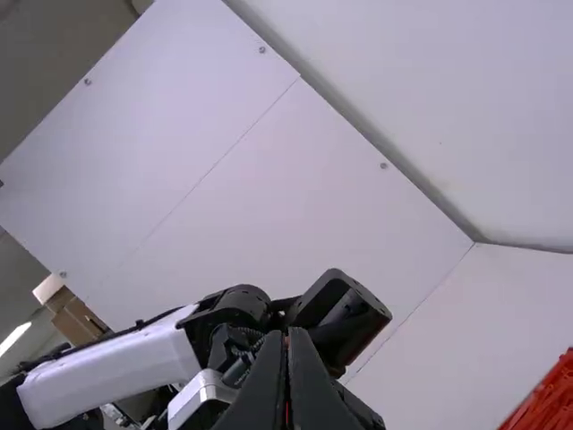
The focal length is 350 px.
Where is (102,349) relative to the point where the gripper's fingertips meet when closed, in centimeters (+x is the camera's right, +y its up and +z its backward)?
(-17.6, -8.9, -23.4)

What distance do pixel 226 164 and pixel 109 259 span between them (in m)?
0.365

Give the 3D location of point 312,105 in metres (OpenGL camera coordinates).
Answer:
(0.060, 0.280, -0.863)

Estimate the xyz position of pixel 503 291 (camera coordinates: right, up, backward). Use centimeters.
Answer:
(40.7, -13.7, -65.7)

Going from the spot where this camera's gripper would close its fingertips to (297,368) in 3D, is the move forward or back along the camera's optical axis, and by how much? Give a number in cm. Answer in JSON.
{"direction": "back", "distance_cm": 2.5}

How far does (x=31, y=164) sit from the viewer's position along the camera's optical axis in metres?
0.840

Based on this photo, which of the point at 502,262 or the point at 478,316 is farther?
the point at 502,262

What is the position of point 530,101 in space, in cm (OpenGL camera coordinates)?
(32.2, 15.6, -46.1)

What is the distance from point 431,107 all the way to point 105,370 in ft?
2.089

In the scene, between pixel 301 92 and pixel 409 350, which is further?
pixel 301 92

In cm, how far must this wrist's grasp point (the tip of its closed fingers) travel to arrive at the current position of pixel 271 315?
24.1

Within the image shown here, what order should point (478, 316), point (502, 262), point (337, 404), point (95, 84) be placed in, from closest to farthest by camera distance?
point (337, 404), point (478, 316), point (502, 262), point (95, 84)

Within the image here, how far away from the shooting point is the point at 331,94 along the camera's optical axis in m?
0.912

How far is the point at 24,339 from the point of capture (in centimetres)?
333.7

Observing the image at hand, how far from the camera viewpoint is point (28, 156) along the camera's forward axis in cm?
84.0

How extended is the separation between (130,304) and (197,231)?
24.0 cm

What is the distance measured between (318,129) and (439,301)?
19.58 inches

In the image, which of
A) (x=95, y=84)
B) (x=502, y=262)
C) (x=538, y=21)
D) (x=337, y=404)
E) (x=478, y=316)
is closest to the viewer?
(x=337, y=404)

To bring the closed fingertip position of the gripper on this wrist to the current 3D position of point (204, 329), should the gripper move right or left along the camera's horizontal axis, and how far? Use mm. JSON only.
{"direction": "left", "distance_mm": 72}

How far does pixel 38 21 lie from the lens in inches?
55.94

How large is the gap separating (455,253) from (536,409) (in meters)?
0.480

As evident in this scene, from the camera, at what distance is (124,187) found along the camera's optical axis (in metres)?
0.845

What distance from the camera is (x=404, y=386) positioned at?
0.676 m

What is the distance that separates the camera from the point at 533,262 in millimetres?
655

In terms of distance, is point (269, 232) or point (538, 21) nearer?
point (538, 21)

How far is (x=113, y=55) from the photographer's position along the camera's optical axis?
2.765 ft

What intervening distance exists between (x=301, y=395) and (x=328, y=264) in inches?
31.86
